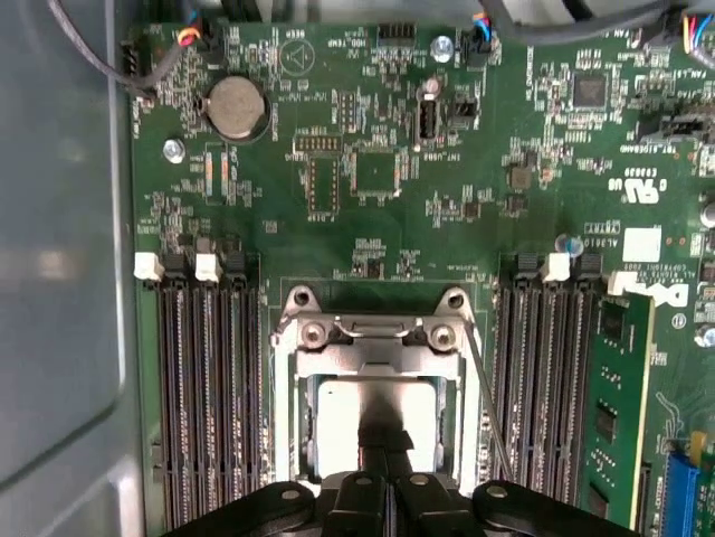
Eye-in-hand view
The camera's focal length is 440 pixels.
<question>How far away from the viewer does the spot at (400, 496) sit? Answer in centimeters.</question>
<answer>10.5 cm</answer>
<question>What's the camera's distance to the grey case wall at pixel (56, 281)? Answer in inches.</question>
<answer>5.0 in</answer>
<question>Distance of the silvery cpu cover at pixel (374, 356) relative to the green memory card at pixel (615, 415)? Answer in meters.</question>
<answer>0.081 m</answer>
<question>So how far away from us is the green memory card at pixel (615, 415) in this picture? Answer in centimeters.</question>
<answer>14.2 cm</answer>
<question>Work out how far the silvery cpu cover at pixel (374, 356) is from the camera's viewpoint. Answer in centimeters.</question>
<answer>15.7 cm</answer>
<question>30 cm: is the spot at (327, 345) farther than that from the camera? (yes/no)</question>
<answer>no</answer>
